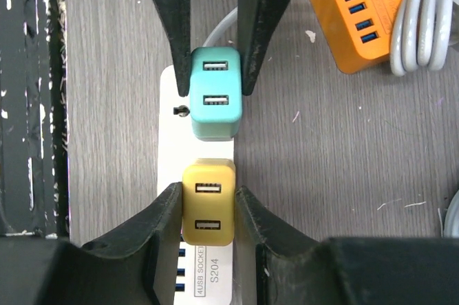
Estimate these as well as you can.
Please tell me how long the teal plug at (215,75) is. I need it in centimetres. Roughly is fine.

About 5 centimetres

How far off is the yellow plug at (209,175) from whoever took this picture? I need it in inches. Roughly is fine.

About 6 inches

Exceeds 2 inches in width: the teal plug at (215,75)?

Nope

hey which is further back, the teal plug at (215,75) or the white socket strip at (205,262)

The white socket strip

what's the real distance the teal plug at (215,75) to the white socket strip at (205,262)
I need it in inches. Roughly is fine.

About 5 inches

